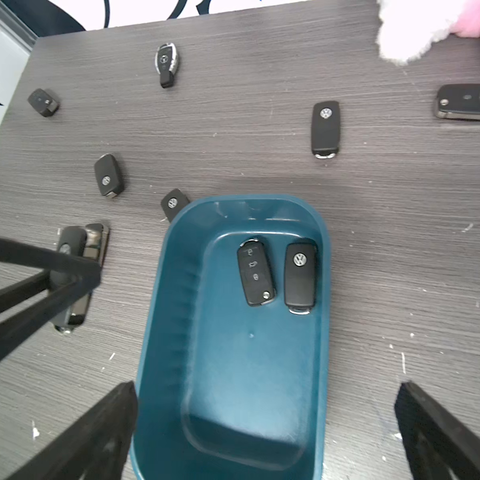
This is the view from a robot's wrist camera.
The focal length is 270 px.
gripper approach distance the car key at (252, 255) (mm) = 193
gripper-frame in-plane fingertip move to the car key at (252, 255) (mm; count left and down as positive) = [+26, +56]
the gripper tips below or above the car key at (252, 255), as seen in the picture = below
